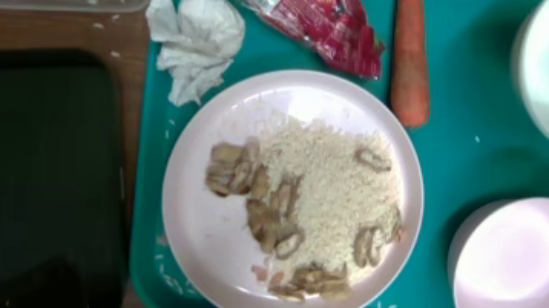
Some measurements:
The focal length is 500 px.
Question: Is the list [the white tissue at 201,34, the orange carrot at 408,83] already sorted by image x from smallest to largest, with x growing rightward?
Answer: yes

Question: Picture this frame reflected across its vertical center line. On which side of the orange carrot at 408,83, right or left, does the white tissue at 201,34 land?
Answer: right

